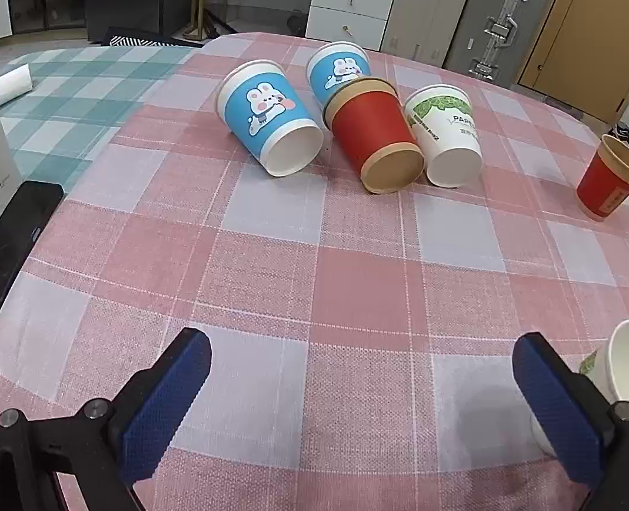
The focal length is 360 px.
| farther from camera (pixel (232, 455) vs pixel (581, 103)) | pixel (581, 103) |
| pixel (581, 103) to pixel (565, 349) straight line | 292.9 cm |
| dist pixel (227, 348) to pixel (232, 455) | 6.5 cm |
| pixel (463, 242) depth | 28.5 cm |
